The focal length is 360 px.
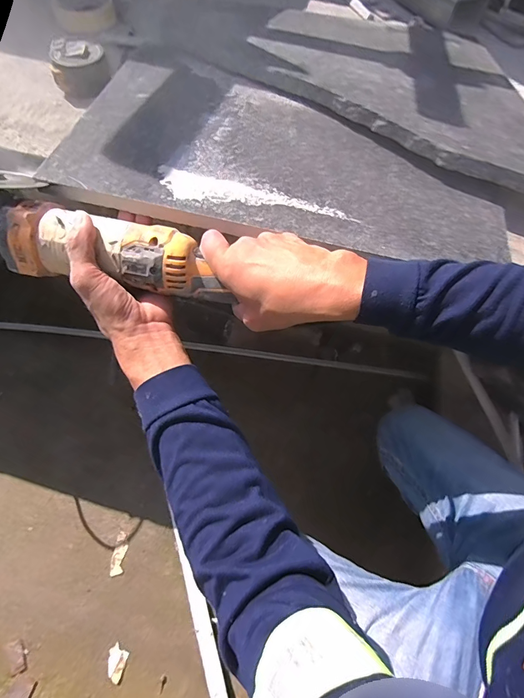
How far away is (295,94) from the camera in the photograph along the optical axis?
18.56 inches

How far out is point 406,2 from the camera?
27.36 inches

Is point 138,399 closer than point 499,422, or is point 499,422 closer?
point 138,399

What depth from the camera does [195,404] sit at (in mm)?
332

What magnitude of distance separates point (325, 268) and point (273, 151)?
21.3 cm

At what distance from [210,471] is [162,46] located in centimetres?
60.8

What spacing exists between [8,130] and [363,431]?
3.547 ft

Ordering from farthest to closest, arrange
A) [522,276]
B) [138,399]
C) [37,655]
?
[37,655] → [138,399] → [522,276]

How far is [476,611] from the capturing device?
0.41m

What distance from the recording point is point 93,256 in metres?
0.34

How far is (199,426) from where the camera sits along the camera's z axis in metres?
0.32

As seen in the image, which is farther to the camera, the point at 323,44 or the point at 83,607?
the point at 83,607

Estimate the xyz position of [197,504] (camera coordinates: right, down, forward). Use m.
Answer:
(-0.053, 0.127, 0.293)

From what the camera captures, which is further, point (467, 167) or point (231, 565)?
point (467, 167)

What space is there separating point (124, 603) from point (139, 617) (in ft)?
0.16

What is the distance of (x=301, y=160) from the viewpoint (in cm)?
41.8

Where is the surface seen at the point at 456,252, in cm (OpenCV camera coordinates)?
(19.5, -9.7, 36.0)

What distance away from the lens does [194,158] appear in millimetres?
408

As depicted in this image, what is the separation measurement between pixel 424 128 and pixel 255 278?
28.8cm

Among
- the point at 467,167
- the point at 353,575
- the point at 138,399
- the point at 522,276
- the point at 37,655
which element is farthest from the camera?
the point at 37,655

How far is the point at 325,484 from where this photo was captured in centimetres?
106.0

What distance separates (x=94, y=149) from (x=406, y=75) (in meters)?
0.43

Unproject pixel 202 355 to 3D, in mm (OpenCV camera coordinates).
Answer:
(-185, 20, 1111)
